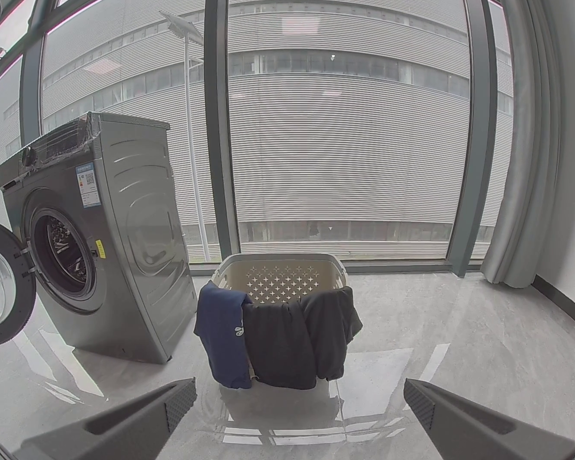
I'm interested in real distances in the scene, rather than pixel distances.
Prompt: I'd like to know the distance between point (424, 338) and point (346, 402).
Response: It's about 46.5 cm.

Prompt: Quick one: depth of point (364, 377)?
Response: It's roughly 62.0 cm from the lens.

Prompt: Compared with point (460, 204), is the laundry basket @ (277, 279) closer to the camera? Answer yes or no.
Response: Yes

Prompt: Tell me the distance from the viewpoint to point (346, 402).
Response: I'd estimate 53.6 cm.

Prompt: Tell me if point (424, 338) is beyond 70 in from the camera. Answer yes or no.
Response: No

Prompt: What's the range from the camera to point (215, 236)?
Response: I'd estimate 134.0 cm.

